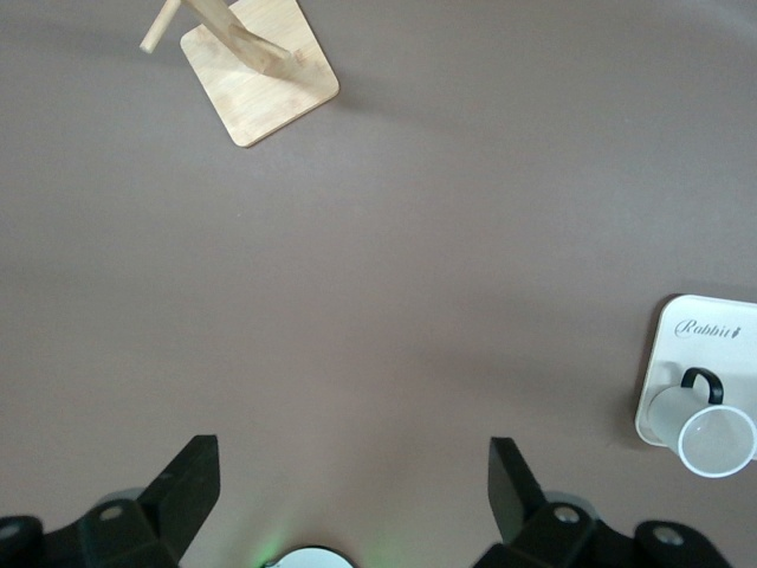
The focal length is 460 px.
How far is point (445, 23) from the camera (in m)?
0.585
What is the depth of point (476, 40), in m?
0.587
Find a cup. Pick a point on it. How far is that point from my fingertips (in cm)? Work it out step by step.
Where the fingertips would meet: at (353, 462), depth ≈ 16.4 cm
Cup: at (707, 432), depth ≈ 62.5 cm
Ahead = object depth - fingertip depth = 62.5 - 16.4 = 46.1 cm
Right of the fingertips ≈ 45.8 cm
Down from the fingertips ≈ 13.5 cm
Straight-line distance = sqrt(ahead^2 + right^2 + down^2) = sqrt(46.1^2 + 45.8^2 + 13.5^2) = 66.4 cm
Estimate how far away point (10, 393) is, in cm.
69.2
